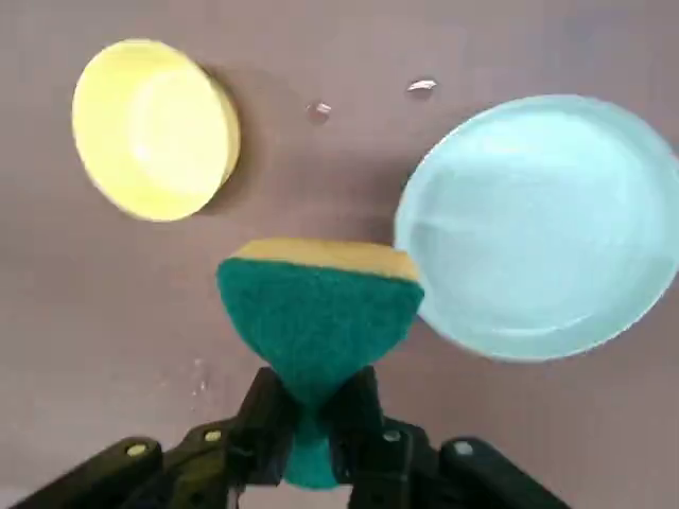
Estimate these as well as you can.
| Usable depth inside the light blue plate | 0.6in |
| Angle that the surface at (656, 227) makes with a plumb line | 61 deg |
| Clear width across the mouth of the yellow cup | 4.4in |
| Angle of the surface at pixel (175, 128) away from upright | 90 deg |
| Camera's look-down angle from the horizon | 68 deg |
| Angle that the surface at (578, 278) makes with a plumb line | 86 deg |
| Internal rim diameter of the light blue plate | 6.9in |
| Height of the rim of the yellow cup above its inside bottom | 1.6in |
